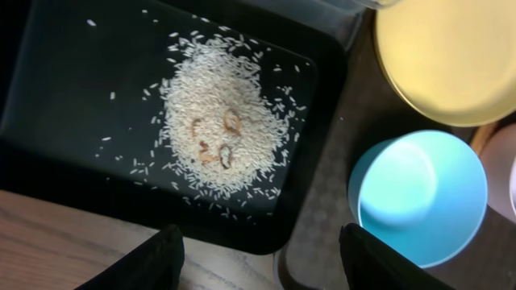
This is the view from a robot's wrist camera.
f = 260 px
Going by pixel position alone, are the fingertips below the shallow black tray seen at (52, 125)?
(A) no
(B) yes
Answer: B
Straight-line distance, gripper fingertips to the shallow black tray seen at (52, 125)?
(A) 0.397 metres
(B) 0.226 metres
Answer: B
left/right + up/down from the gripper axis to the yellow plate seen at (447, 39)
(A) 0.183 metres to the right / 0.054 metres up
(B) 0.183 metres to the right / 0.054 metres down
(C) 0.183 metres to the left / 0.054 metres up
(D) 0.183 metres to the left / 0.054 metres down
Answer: A
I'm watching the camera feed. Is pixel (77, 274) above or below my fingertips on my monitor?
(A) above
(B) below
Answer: B
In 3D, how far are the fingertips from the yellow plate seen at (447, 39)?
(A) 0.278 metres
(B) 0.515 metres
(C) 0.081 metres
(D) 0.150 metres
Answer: A
